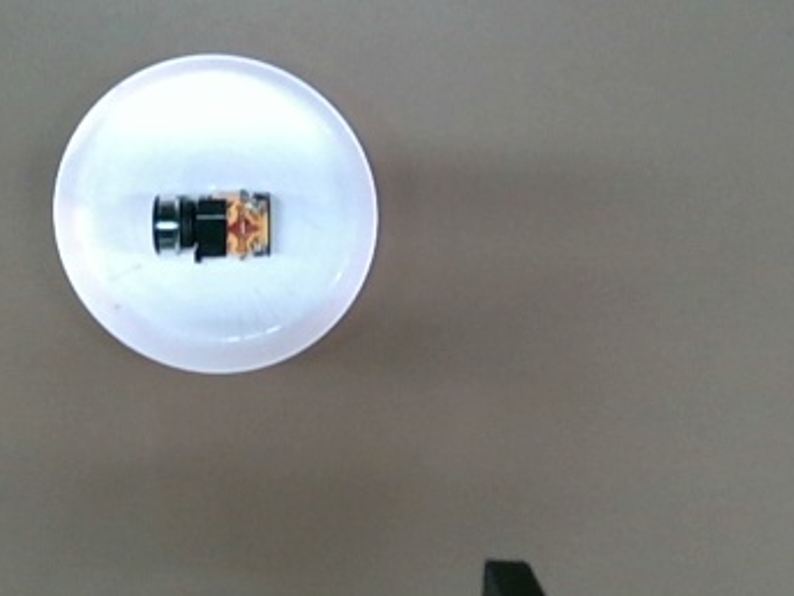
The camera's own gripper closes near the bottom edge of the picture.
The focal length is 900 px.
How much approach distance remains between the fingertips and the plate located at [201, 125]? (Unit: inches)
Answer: 14.1 in
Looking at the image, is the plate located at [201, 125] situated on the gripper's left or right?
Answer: left
